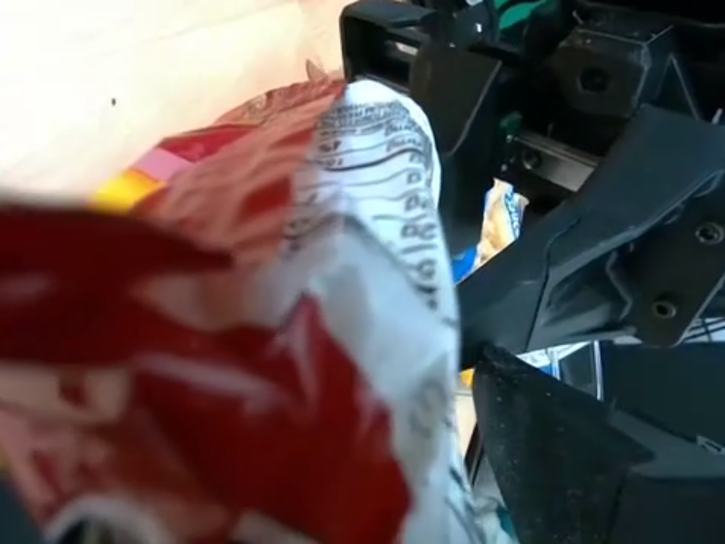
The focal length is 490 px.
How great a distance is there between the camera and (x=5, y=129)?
0.164 metres

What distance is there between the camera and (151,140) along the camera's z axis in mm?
216

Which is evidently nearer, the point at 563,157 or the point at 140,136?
the point at 563,157

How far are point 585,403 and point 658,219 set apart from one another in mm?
61

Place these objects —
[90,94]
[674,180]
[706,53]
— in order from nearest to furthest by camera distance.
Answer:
[674,180] < [706,53] < [90,94]

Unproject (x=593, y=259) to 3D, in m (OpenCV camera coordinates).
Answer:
(0.052, -0.003, 0.115)

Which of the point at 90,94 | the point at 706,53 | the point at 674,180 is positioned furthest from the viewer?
the point at 90,94

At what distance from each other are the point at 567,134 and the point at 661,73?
0.027 metres

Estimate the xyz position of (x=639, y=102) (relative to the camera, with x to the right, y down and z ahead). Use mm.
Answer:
(71, -43, 130)

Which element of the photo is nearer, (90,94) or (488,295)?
(488,295)

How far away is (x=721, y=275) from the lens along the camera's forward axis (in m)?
0.119

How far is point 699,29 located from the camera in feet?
0.416

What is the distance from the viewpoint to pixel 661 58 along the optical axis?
12.8 centimetres

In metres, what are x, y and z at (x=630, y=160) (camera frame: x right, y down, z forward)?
(0.061, -0.026, 0.117)

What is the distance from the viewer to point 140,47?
216 millimetres

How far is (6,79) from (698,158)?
21.2 centimetres

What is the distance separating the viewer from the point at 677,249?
0.123 m

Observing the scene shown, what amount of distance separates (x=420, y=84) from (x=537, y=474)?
118 mm

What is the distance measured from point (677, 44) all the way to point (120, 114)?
198mm

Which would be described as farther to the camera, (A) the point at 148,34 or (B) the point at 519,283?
(A) the point at 148,34

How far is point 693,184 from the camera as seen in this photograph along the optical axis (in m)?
0.111

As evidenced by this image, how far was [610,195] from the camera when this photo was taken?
0.114 metres

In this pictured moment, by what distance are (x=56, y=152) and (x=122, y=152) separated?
28 millimetres
